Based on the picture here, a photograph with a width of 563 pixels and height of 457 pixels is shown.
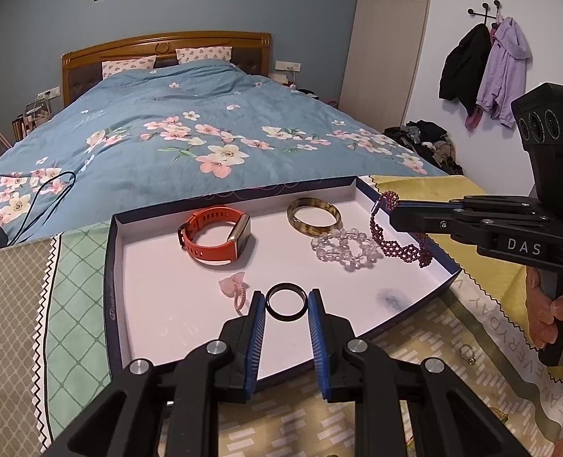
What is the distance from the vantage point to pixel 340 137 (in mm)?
848

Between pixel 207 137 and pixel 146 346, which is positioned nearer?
pixel 146 346

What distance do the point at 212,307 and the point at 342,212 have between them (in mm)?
197

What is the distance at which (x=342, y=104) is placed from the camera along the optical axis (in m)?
2.458

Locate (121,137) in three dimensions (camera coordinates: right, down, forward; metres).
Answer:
(-0.415, -0.237, 0.540)

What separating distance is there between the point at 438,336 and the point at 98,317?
11.39 inches

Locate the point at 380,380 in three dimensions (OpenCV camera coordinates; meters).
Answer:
(0.028, 0.043, 0.059)

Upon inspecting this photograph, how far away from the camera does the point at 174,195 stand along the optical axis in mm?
420

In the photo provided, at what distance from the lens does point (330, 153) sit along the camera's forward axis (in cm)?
68.6

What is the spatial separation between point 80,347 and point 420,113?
2174 millimetres

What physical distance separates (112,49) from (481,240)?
233.0cm

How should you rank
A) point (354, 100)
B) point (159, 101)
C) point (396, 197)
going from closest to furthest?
1. point (396, 197)
2. point (159, 101)
3. point (354, 100)

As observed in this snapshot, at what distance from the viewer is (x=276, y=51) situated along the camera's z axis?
193.7cm

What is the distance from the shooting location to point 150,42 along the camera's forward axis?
141.5 cm

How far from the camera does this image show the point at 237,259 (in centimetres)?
22.7

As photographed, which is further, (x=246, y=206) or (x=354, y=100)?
(x=354, y=100)

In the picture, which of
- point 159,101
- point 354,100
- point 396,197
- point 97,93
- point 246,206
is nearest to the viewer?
point 396,197

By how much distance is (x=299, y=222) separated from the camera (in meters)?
0.271

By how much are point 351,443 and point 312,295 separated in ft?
0.358

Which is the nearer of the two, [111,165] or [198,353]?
[198,353]

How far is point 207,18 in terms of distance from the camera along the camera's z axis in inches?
60.01

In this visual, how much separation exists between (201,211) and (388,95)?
2.216 m

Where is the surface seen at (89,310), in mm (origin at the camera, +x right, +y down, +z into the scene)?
(-159, 67, 161)
